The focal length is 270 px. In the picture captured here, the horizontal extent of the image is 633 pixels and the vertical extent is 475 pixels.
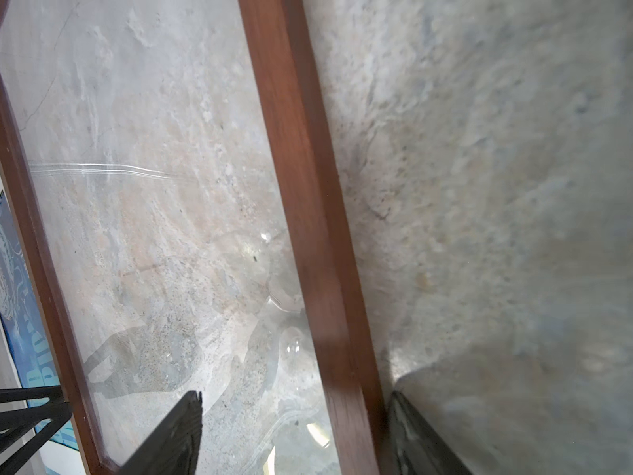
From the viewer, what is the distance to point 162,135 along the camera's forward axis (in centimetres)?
13.8

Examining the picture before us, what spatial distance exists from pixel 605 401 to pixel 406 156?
0.076m

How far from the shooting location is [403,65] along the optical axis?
0.267 feet

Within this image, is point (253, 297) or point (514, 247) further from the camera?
point (253, 297)

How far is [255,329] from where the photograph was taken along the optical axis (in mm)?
123

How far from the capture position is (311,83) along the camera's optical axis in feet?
0.301

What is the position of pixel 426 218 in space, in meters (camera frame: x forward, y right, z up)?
(0.083, 0.033, 0.005)

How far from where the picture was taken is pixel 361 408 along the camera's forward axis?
0.297 ft

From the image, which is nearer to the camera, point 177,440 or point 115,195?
point 177,440

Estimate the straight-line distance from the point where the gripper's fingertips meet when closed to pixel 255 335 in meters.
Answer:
0.042

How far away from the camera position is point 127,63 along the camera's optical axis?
0.144 metres

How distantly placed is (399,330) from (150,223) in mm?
148

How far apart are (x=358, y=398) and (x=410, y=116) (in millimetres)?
86

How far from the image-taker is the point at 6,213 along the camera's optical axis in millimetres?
295

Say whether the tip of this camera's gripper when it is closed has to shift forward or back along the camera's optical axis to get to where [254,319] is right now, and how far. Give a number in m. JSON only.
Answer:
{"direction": "forward", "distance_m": 0.032}

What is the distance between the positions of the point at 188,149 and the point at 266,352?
100mm

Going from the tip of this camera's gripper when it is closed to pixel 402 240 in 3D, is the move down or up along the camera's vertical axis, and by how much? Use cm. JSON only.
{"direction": "up", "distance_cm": 5.5}

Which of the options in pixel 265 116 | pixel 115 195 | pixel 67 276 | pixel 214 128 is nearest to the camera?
pixel 265 116

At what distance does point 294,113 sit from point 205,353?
0.418 feet

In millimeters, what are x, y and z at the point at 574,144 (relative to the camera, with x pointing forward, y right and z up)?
(67, 59, 20)

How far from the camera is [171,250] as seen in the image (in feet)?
0.486

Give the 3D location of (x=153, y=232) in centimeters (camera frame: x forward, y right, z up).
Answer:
(15.5, -9.9, 0.2)

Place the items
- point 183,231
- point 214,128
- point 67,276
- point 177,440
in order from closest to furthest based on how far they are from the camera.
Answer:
point 177,440
point 214,128
point 183,231
point 67,276

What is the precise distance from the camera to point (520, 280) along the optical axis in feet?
0.243

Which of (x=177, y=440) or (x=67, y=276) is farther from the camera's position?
(x=67, y=276)

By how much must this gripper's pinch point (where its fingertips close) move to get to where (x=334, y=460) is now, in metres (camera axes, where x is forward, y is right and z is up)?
(0.020, 0.016, -0.034)
